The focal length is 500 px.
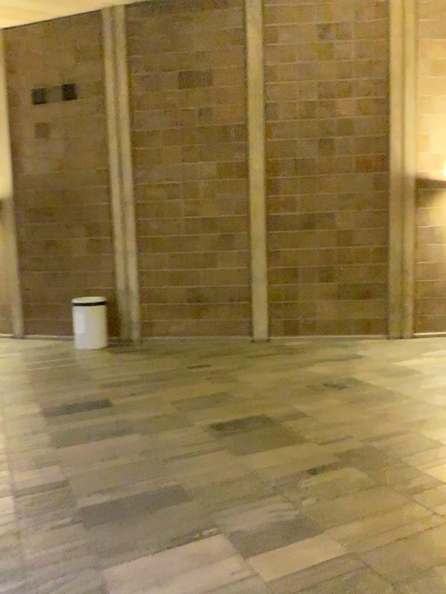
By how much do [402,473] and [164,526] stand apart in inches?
57.9

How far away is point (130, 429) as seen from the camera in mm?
3846

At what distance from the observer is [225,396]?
15.1ft

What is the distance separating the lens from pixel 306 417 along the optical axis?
399 centimetres

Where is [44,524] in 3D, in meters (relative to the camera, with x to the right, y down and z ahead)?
(-0.91, 1.20, 2.55)

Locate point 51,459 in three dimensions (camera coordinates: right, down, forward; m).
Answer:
(-1.15, 1.13, 3.33)

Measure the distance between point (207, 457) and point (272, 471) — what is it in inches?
18.6

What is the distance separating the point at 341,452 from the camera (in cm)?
332

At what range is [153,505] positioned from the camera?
8.85ft

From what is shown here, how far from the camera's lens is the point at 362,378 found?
4.95 metres

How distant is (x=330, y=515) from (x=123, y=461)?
140 centimetres

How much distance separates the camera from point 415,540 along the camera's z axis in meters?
2.35

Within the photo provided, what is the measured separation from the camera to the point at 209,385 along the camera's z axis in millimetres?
4977

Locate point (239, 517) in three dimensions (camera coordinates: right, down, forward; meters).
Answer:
(0.09, 1.17, 2.56)

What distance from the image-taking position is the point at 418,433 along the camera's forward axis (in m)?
3.57
